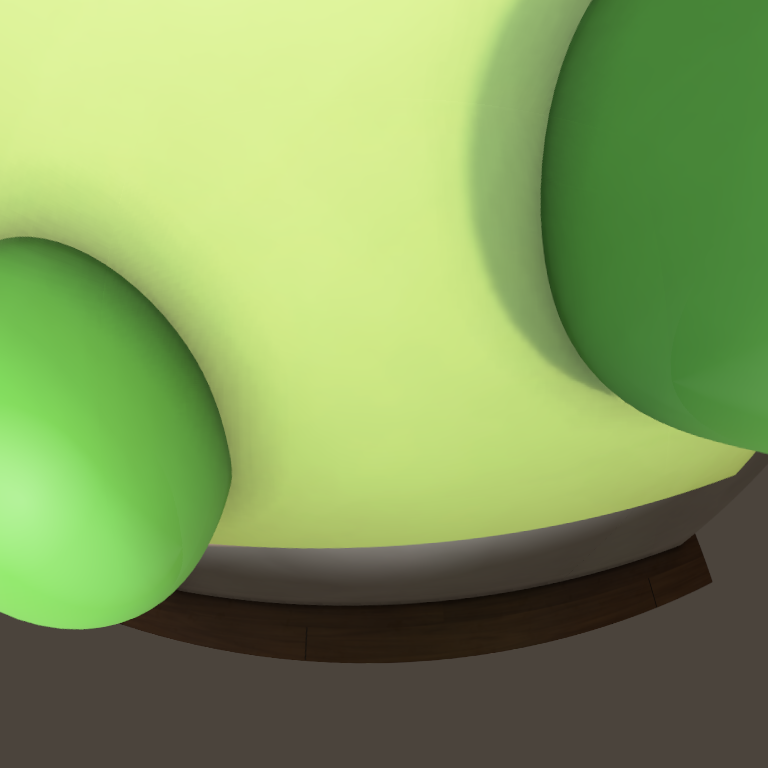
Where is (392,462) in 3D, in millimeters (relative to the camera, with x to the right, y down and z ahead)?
(5, 50, 230)

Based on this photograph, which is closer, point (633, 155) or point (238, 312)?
point (633, 155)

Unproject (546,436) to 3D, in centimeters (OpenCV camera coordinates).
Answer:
(10.5, 3.4, 21.7)

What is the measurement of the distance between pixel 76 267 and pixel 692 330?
0.215 meters

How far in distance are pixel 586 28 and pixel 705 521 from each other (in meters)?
1.390

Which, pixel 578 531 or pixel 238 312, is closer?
pixel 238 312

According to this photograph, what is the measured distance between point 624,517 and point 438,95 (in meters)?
0.850

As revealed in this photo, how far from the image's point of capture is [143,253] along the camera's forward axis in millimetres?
126

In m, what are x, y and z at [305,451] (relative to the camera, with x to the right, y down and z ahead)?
(-0.049, 0.042, 0.221)

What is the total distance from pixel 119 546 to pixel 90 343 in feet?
0.262

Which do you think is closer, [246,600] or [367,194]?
[367,194]

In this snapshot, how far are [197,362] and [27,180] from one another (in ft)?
0.435

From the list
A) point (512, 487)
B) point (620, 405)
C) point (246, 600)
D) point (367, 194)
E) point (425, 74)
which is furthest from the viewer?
point (246, 600)

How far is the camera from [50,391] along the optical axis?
0.274ft

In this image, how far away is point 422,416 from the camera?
20.0cm

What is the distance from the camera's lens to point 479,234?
0.128 metres

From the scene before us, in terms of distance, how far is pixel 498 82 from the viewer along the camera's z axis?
8.7 cm

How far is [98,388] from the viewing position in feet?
0.325

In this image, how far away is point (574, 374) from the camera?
0.591ft

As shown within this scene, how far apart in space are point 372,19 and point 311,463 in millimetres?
233

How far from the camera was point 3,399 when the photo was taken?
7.0 cm

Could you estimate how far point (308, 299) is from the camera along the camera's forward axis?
0.147 meters

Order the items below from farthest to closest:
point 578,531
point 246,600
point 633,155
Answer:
point 246,600 > point 578,531 > point 633,155
